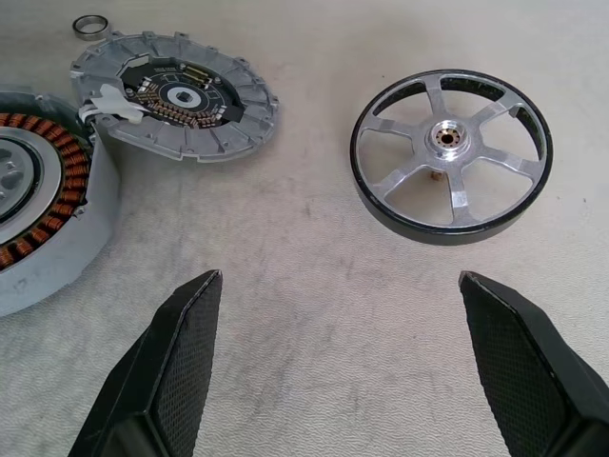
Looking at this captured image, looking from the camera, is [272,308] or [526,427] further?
[272,308]

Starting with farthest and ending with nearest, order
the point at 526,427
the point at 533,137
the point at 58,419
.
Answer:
1. the point at 533,137
2. the point at 58,419
3. the point at 526,427

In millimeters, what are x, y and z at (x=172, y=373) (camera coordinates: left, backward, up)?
(23, -67, -26)

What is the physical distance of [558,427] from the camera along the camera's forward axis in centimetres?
6.3

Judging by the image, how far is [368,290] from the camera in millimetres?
163

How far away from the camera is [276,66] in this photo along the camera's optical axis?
0.222 metres

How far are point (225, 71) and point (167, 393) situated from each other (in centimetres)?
17.6

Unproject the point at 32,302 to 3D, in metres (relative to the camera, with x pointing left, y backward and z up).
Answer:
(0.102, -0.141, -0.029)

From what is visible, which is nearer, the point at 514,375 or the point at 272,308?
the point at 514,375

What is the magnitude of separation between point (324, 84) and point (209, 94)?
69 mm

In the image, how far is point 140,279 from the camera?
6.19 inches

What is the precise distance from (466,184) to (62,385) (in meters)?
0.195

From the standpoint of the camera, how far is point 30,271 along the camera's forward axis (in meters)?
0.134

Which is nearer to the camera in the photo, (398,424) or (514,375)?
(514,375)

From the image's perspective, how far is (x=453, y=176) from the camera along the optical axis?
16.3cm

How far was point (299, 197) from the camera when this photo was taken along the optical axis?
0.598 ft

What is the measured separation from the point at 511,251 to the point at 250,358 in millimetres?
128

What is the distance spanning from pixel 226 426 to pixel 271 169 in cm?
11.6

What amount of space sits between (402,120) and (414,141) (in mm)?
33

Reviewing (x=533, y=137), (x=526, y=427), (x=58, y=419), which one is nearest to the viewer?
(x=526, y=427)

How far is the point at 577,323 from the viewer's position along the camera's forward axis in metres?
0.158

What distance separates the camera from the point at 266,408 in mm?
137

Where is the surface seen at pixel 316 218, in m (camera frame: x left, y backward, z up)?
(-0.008, -0.177, 0.004)
